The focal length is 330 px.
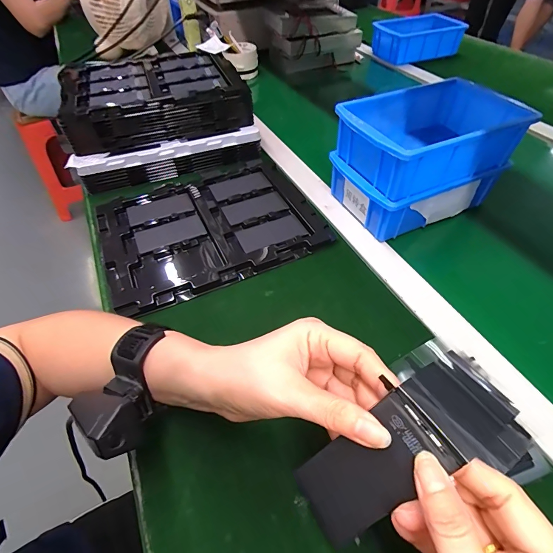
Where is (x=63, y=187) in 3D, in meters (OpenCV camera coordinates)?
(-1.025, -0.430, 1.588)

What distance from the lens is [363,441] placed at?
0.579ft

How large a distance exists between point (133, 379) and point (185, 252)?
20.8cm

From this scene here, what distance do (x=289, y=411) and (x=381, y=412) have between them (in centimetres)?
5.1

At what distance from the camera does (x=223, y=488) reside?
0.256 metres

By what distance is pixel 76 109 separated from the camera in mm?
464

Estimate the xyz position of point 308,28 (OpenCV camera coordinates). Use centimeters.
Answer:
(7.2, -55.2, 73.5)

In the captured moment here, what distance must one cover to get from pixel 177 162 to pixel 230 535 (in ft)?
1.581

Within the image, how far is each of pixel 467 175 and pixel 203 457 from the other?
419mm

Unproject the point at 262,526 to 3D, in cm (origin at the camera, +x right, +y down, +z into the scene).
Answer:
(-1.0, 18.1, 24.0)

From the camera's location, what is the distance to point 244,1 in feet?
2.561

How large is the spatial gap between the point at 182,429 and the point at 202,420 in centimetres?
1.7

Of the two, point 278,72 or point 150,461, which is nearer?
point 150,461

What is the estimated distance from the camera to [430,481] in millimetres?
155

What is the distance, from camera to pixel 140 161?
0.503 metres

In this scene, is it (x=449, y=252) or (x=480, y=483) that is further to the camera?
(x=449, y=252)

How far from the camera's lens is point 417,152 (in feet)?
1.095

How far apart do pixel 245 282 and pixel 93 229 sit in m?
0.236

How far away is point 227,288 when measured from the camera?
38.5cm

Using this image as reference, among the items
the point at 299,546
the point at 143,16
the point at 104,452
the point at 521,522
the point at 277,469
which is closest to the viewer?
the point at 521,522

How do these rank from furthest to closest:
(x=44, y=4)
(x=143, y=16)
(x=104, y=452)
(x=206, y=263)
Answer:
(x=44, y=4)
(x=143, y=16)
(x=206, y=263)
(x=104, y=452)

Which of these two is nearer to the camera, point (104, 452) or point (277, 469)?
point (104, 452)

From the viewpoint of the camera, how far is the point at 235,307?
0.386m
